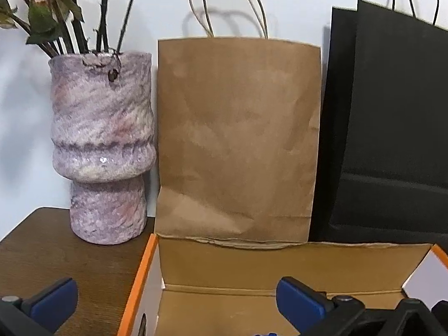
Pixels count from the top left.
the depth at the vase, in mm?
311
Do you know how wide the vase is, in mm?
126
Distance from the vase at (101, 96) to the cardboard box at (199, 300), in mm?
236
